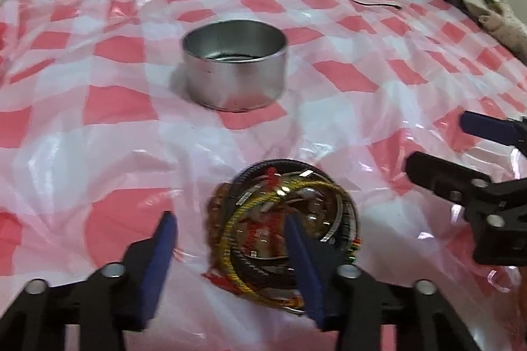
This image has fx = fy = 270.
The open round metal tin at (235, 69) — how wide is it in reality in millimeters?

88mm.

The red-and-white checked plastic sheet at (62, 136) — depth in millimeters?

166mm.

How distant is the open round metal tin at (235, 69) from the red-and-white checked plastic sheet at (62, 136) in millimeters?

139mm.

